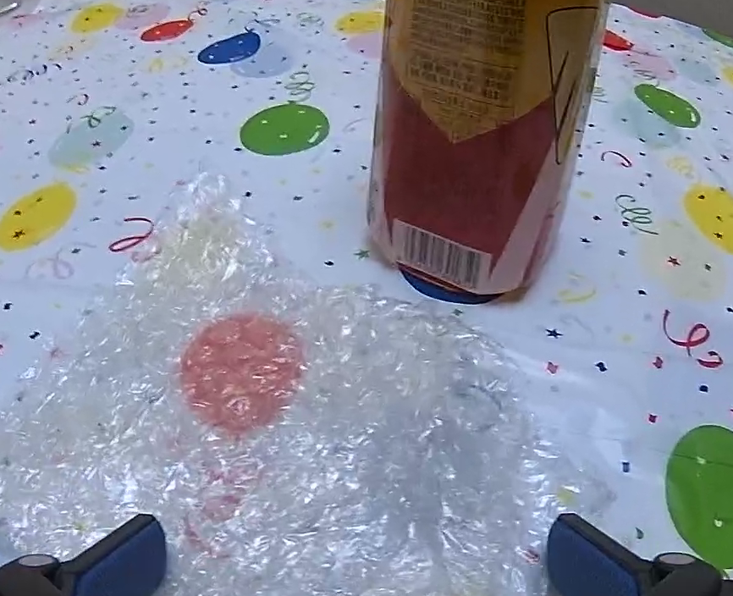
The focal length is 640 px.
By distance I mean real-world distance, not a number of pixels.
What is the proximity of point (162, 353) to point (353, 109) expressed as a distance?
0.558ft

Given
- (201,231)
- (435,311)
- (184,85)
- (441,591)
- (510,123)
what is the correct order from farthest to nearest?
(184,85)
(201,231)
(435,311)
(510,123)
(441,591)

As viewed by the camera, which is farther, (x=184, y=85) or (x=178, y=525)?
(x=184, y=85)

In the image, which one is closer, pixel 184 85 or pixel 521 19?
pixel 521 19

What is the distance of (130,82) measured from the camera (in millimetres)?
338

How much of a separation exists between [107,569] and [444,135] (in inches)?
5.50

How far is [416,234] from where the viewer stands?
205mm

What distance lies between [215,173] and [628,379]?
0.606 feet

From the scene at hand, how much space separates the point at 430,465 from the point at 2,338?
5.95 inches

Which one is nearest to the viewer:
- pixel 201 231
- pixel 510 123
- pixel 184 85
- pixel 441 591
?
pixel 441 591

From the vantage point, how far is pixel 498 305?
0.694 ft

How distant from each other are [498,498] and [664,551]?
49mm

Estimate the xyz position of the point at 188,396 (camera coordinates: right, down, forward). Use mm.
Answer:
(-52, 28, 180)

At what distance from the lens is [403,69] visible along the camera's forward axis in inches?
6.78

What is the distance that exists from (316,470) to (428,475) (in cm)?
3.0

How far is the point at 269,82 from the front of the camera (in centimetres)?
33.1

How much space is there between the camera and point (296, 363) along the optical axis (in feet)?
0.625

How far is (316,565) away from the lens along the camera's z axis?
5.72 inches

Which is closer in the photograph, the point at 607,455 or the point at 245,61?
the point at 607,455

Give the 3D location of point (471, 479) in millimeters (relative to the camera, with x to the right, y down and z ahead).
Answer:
(28, 48, 164)

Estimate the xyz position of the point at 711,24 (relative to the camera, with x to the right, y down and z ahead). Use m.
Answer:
(0.660, -0.548, 1.015)

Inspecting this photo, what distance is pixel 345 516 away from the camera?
0.155 metres

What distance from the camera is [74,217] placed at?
0.244 metres
